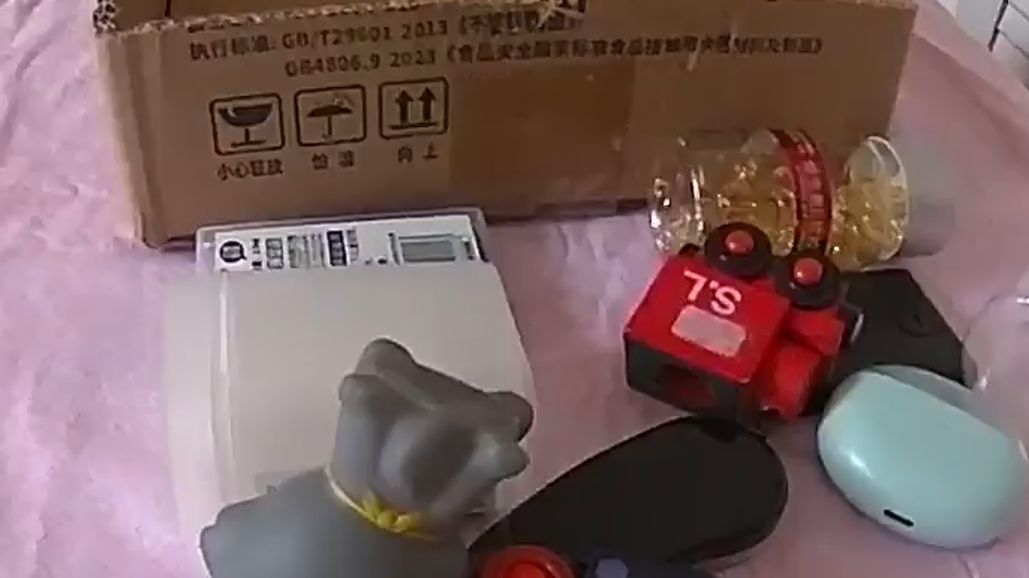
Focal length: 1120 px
### Would the toy car near <739, 337> make it through a 10 centimeters-wide passage?
yes

### Which of the cardboard box and the grey toy is the camera farther from? Reply in plain English.
The farther one is the cardboard box.

### Determine the distance from the grey toy near <339, 566> to the toy car near <739, 337>. Reply in plain English.
12.7 centimeters or so.

